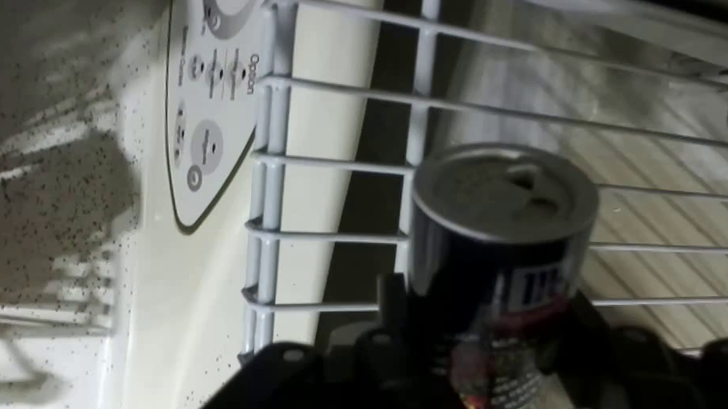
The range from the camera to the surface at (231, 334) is 41.2 cm.
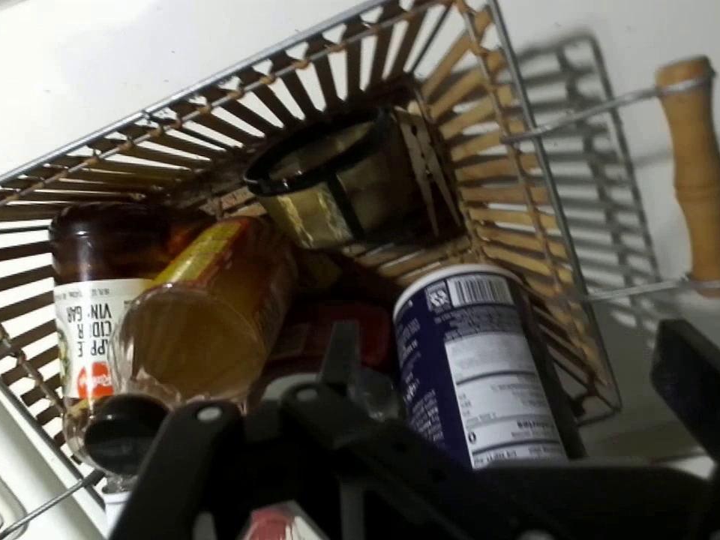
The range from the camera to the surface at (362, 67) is 32.4 cm.
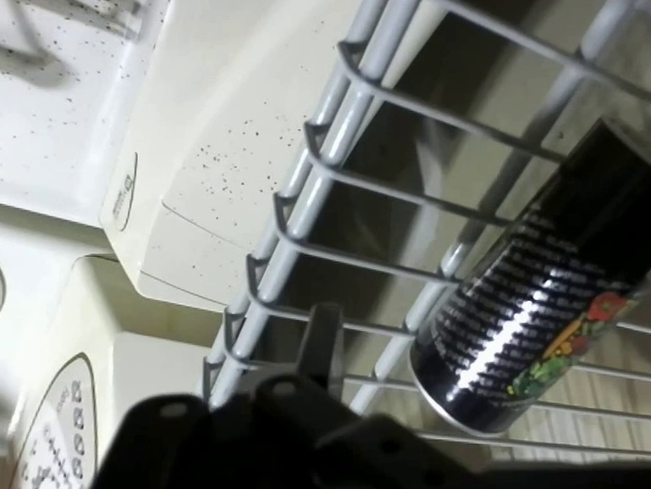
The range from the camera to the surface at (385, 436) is 9.3 cm.
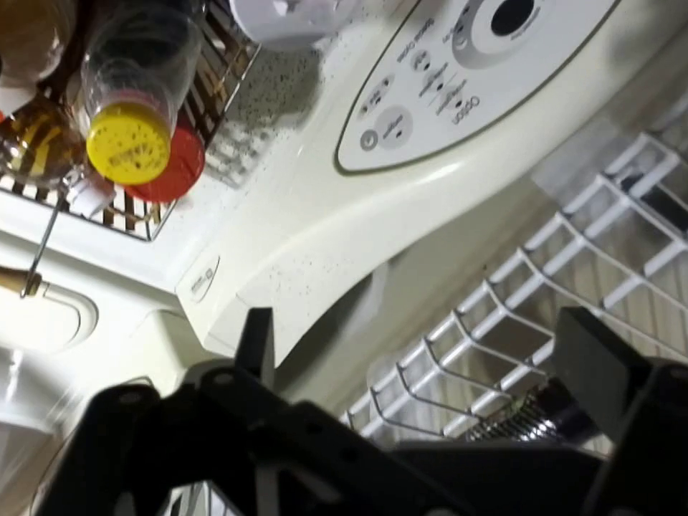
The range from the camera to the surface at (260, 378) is 12.4 cm.
